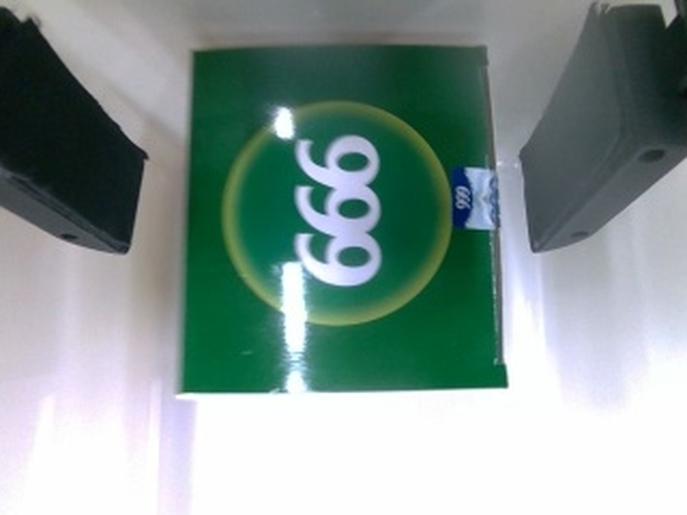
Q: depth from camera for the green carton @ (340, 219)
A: 10.7 cm
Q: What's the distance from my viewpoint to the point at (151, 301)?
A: 18.8 cm
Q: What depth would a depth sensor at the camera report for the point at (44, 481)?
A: 17.7 cm
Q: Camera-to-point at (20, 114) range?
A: 7.1 cm
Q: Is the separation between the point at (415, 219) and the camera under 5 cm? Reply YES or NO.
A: NO
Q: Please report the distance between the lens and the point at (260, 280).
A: 10.5 cm
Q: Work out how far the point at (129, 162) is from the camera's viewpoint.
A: 9.6 cm
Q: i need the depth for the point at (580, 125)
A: 7.2 cm
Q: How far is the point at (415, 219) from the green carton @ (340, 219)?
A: 1.7 cm
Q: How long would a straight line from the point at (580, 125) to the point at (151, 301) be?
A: 16.7 cm
